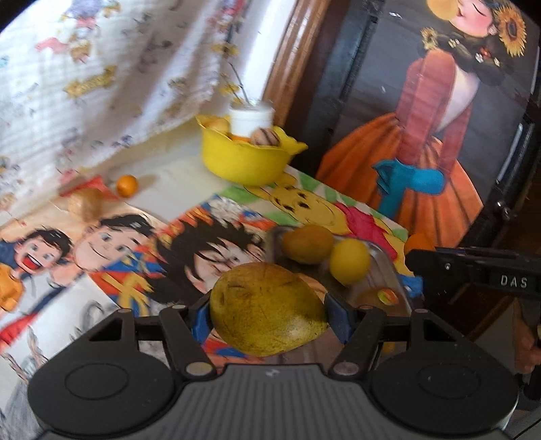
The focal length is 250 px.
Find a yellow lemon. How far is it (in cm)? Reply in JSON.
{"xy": [350, 261], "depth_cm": 30.0}
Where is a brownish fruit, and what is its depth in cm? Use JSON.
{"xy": [307, 244], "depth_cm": 31.4}
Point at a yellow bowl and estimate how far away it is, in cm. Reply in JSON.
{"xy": [245, 159], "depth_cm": 41.0}
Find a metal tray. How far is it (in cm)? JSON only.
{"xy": [389, 262], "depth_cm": 36.3}
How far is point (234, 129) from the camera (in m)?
0.423
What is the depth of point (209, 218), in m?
0.355
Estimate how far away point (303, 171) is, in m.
0.833
